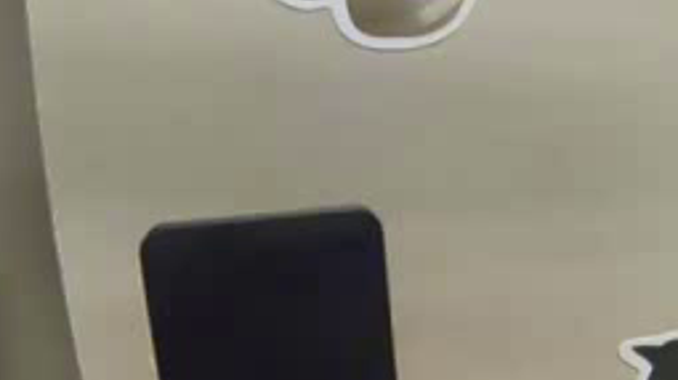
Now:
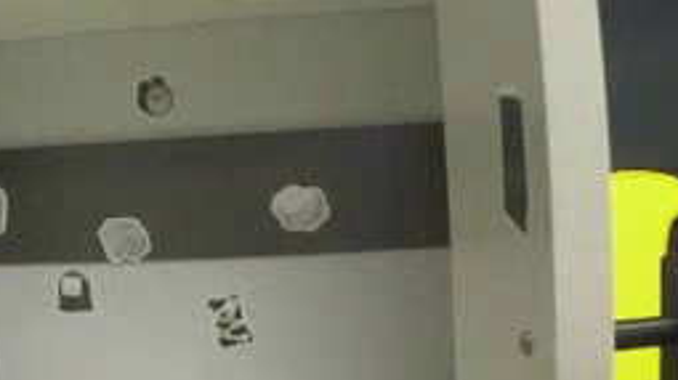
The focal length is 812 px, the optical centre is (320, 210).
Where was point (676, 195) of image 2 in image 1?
out of view
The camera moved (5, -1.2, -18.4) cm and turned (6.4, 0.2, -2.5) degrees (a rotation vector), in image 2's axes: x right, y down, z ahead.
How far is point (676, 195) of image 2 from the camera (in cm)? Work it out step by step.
In image 1: out of view, so can't triangulate
Estimated depth ≈ 72.9 cm
